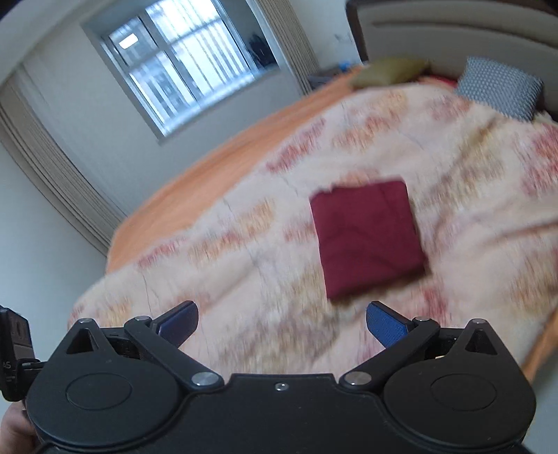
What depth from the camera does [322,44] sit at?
6.903ft

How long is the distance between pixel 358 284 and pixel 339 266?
5.3 centimetres

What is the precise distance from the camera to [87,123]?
1.903m

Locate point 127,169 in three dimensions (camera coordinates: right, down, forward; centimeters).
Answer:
(-167.2, -75.8, 237.3)

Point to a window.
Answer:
(188, 63)

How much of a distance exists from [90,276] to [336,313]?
2.634 m

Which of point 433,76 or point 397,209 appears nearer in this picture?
point 397,209

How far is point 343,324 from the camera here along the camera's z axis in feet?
1.601

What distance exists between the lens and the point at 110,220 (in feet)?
7.984

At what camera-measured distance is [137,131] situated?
2251 mm

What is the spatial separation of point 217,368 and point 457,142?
818mm

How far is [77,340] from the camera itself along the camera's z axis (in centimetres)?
6.4

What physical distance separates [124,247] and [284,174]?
1.084 metres

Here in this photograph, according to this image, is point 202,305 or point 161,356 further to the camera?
point 202,305

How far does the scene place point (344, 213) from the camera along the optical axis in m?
0.572

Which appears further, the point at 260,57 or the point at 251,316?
the point at 260,57

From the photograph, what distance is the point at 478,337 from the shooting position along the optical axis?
71 mm

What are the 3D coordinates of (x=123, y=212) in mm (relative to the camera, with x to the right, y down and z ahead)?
(-1787, -318, 2524)
